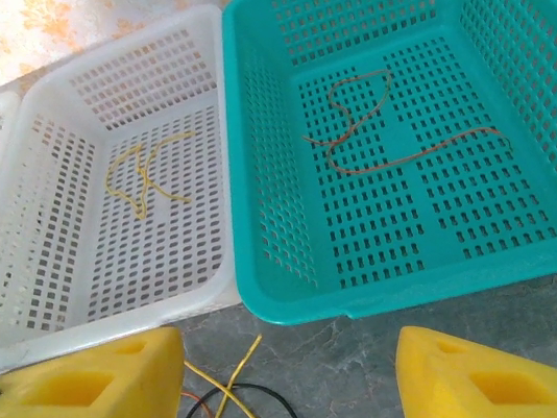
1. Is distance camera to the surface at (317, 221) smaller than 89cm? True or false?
true
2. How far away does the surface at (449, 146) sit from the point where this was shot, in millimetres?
361mm
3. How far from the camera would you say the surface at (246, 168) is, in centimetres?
29.4cm
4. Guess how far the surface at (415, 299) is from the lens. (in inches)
8.3in
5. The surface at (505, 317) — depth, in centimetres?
28.6cm
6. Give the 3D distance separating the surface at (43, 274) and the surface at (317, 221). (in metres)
0.282m
